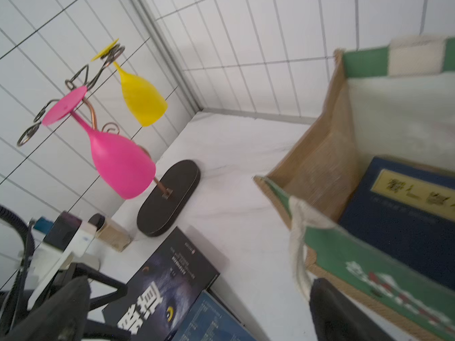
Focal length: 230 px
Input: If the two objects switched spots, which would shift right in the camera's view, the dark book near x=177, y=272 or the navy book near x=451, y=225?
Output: The dark book.
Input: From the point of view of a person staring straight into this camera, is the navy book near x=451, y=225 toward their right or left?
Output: Left.
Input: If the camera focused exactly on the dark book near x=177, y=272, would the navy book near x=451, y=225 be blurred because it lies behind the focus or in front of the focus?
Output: In front of the focus.
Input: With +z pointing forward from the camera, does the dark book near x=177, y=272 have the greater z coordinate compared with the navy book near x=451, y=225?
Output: Yes.
